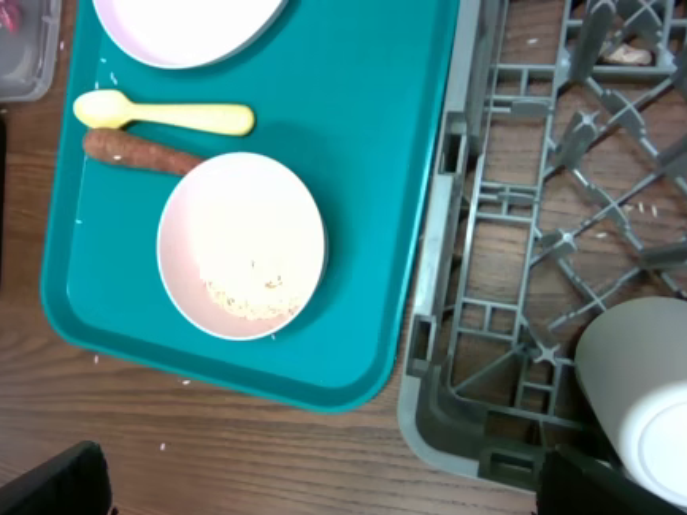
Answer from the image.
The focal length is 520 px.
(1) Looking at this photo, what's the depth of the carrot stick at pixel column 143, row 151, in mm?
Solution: 382 millimetres
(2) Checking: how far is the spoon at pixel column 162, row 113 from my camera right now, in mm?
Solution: 388 millimetres
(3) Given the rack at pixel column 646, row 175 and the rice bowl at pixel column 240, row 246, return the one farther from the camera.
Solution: the rice bowl
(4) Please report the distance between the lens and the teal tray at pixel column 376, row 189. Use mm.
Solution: 347 millimetres
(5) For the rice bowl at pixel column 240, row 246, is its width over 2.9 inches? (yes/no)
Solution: yes
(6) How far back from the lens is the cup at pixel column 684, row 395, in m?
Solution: 0.196 metres
